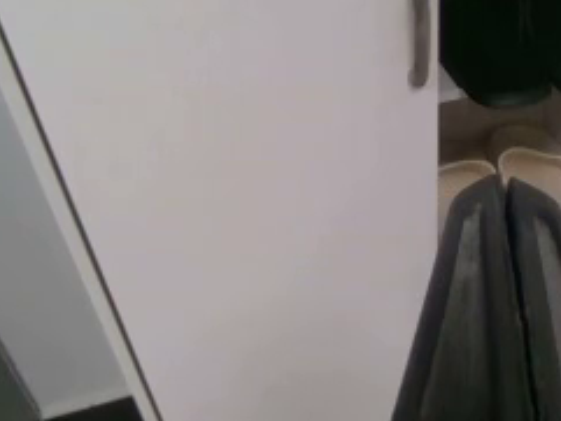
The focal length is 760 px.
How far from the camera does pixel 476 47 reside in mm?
571

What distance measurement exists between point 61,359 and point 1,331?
0.277 ft

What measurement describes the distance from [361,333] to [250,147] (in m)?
0.216

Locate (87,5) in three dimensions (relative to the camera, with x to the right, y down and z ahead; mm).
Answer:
(-97, -106, 427)

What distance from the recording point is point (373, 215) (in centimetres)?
55.4

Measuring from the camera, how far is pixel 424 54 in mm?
475

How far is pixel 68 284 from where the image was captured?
863mm

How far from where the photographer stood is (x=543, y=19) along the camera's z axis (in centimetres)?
57.8

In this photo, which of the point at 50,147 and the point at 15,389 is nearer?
the point at 50,147

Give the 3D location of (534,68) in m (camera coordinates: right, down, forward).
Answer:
(0.192, -0.109, 0.558)

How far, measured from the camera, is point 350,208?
0.545m

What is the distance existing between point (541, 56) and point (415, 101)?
133 mm

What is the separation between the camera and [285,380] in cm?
64.1

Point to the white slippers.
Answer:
(520,175)

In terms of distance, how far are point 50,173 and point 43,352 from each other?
483 mm

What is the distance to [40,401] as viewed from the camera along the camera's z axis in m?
0.948

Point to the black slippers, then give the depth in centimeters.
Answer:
(531, 33), 57.1 centimeters

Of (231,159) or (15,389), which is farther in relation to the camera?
(15,389)
